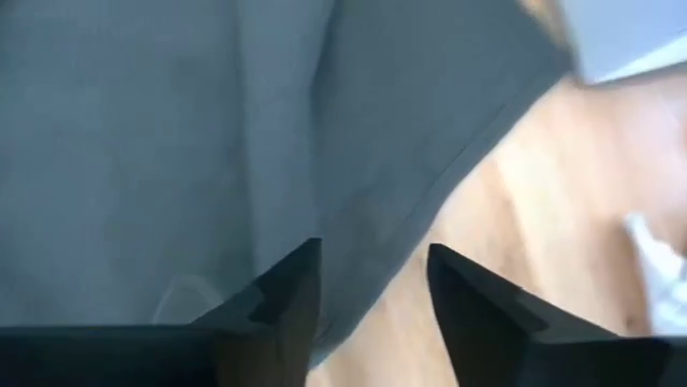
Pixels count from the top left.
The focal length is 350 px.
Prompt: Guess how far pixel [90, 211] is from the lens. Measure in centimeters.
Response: Approximately 18.4 centimeters.

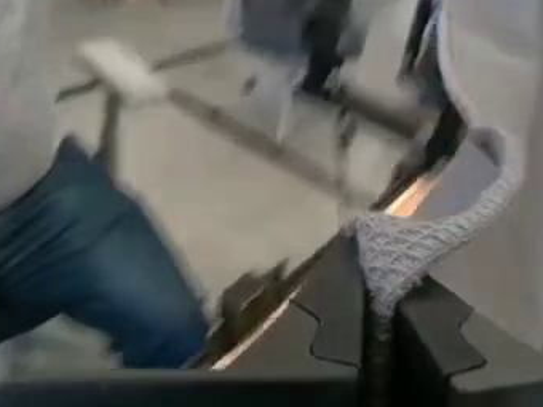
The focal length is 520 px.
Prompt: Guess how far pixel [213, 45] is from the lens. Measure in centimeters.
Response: Approximately 315.5 centimeters.

